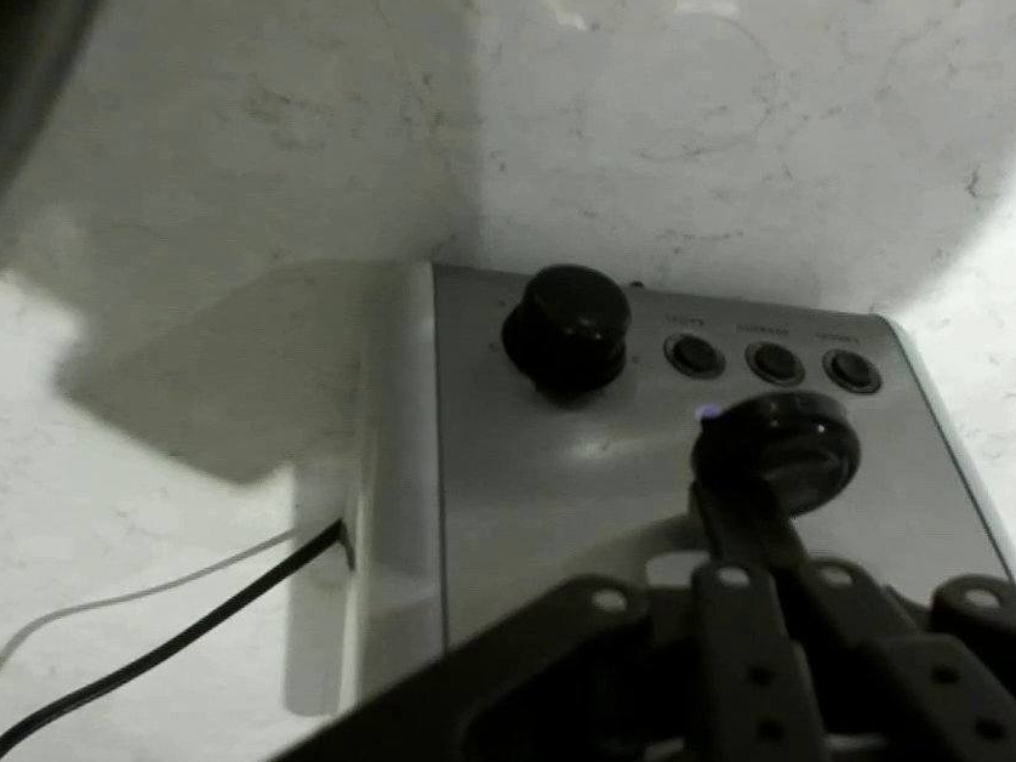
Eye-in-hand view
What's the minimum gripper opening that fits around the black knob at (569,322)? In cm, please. 2.8cm
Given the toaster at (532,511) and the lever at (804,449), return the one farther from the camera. the toaster
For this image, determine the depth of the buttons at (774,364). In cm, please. 22.2cm
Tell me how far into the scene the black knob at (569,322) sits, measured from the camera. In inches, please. 7.6in
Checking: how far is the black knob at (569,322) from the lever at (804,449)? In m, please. 0.060m
